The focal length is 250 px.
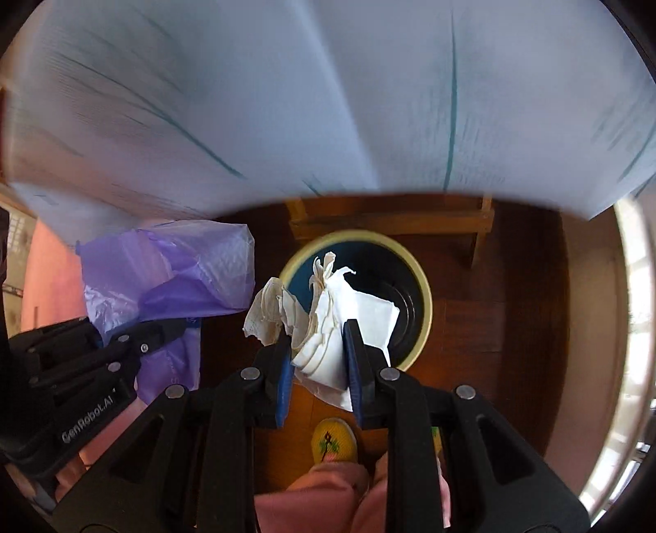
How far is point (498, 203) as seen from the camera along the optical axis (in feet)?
1.77

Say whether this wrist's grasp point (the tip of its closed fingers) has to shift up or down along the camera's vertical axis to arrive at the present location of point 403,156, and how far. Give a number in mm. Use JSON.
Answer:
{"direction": "up", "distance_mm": 78}

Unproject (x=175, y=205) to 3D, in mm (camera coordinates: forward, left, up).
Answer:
(158, 105, 37)

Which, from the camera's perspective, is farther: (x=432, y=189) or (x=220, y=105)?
(x=432, y=189)

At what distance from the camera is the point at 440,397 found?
0.210ft

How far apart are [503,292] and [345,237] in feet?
1.41

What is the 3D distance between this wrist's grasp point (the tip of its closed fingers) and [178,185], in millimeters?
117

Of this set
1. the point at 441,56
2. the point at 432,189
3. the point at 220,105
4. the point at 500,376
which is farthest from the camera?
the point at 500,376

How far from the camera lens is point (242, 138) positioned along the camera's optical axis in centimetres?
9.0

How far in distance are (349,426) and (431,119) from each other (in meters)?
0.63

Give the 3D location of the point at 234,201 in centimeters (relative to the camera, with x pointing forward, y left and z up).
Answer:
(14.9, 5.4, 3.5)

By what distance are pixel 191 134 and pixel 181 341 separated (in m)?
0.12

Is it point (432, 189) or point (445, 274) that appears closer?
point (432, 189)

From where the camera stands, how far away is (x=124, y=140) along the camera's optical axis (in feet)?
0.27

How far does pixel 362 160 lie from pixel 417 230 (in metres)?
0.36

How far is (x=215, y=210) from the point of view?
0.17m

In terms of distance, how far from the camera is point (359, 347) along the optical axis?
0.09 meters

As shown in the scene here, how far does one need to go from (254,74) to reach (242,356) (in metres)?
0.73

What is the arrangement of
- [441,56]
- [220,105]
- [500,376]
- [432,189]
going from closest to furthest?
1. [441,56]
2. [220,105]
3. [432,189]
4. [500,376]

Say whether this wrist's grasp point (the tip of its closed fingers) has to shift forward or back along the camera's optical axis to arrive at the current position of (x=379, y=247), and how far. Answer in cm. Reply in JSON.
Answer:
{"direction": "forward", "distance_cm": 25.3}

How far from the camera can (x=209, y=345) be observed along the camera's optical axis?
27.76 inches

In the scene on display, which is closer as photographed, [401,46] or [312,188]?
[401,46]

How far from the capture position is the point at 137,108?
66mm

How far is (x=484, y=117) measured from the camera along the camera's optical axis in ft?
0.21

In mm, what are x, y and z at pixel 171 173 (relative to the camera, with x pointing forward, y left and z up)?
(115, 83, 46)

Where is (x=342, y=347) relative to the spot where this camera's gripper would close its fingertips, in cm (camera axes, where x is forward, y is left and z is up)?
(-2.8, -0.7, -0.2)

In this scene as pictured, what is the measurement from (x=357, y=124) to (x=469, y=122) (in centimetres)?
4.0
